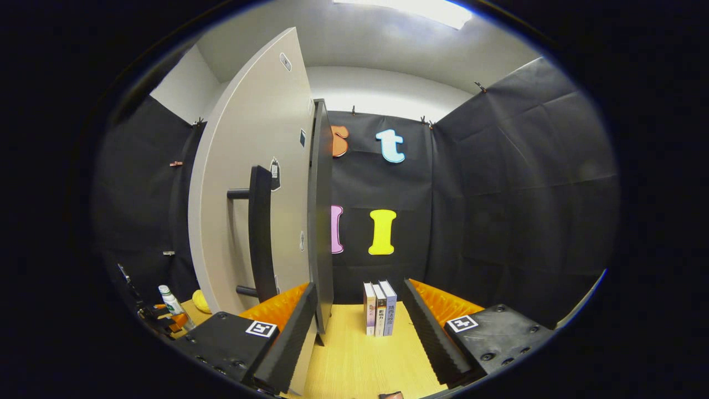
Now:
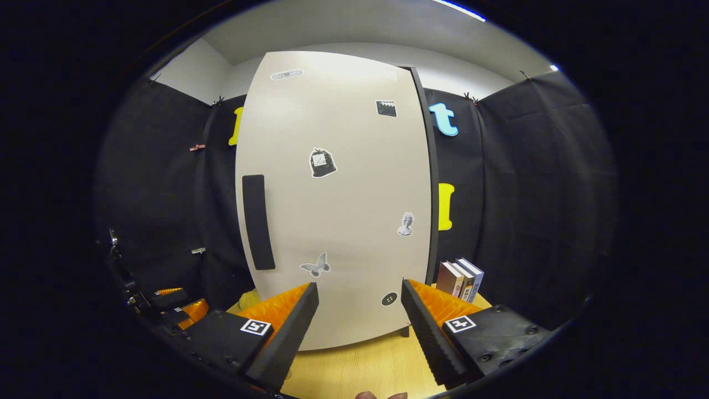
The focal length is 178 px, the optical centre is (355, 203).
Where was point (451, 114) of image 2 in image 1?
[399, 140]
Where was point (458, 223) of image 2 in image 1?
[401, 248]
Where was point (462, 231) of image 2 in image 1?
[404, 256]
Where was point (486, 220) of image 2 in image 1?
[433, 245]
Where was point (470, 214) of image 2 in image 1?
[416, 240]
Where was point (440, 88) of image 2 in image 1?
[394, 114]
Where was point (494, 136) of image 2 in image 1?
[444, 159]
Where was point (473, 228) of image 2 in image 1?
[419, 252]
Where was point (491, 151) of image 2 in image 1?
[441, 175]
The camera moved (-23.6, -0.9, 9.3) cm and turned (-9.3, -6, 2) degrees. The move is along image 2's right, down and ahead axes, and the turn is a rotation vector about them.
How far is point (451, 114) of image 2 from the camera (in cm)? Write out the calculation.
Match in image 1: (399, 140)
Lens distortion: too large to triangulate
Estimated depth ≈ 93.5 cm
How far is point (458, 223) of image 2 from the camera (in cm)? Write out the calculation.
Match in image 1: (401, 248)
Lens distortion: too large to triangulate
Estimated depth ≈ 100.1 cm
